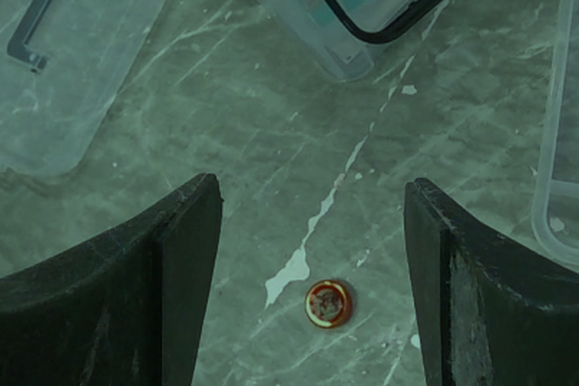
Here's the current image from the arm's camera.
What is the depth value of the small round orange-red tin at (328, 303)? ~309 mm
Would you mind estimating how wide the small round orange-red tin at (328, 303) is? ~26 mm
